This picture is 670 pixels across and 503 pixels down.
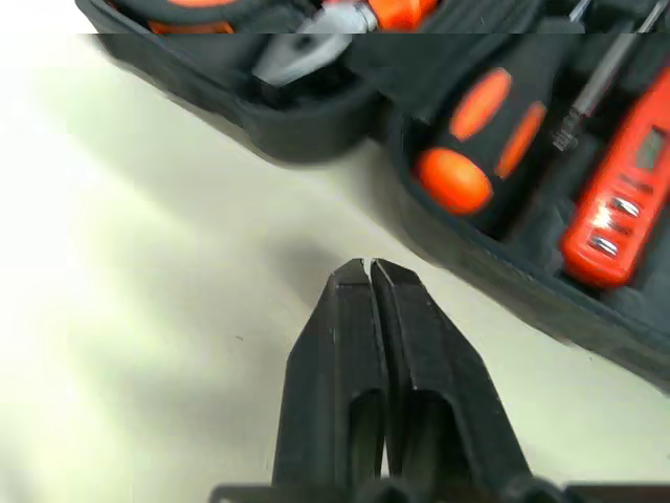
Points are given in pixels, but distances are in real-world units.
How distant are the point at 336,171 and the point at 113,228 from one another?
0.074 meters

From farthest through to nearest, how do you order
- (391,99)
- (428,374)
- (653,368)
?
(391,99) → (653,368) → (428,374)

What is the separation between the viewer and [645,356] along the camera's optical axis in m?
0.093

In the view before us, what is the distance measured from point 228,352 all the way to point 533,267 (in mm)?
83

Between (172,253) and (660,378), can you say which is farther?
(172,253)

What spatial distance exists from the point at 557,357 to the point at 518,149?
0.060 m

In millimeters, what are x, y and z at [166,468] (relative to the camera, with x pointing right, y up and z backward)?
(-43, -55, -104)

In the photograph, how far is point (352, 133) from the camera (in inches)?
5.23

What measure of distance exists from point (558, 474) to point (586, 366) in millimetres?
28

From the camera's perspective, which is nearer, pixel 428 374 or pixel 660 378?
pixel 428 374

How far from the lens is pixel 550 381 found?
4.12 inches

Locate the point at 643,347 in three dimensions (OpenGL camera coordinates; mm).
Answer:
(68, -21, -90)

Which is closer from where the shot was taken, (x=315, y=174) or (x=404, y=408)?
(x=404, y=408)

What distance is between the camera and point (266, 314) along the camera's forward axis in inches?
4.67

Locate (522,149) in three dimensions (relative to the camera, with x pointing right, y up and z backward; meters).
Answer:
(0.056, 0.031, -0.123)

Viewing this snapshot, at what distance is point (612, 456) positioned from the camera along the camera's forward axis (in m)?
0.096

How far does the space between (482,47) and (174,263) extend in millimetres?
120

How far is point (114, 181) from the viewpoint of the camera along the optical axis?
0.138 metres

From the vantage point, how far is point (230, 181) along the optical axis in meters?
0.136

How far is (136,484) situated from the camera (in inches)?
4.05

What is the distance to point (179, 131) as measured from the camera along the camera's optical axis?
145mm

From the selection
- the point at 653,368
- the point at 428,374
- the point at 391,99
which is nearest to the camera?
the point at 428,374

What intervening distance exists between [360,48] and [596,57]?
0.080m
